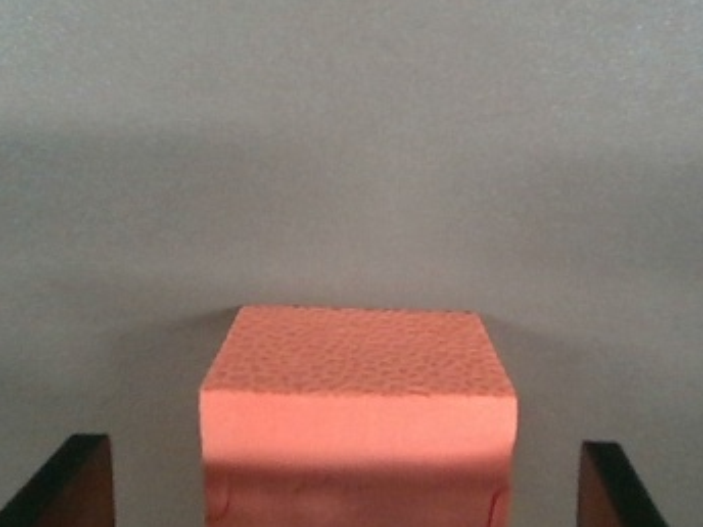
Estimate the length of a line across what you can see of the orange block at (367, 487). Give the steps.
Actual size ≈ 5.5 cm
Edge pixels: (206, 486), (507, 489)
Size in the image = √((507 - 206)² + (489 - 486)²) = 301 px
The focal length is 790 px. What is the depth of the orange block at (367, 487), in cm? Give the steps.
Depth = focal length × actual size / size in the image = 790 × 5.5 / 301 = 14.4 cm
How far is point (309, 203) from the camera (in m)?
0.197
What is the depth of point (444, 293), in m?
0.200
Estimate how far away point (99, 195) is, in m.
0.195
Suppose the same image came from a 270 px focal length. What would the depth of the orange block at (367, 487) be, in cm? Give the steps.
Depth = focal length × actual size / size in the image = 270 × 5.5 / 301 = 4.9 cm
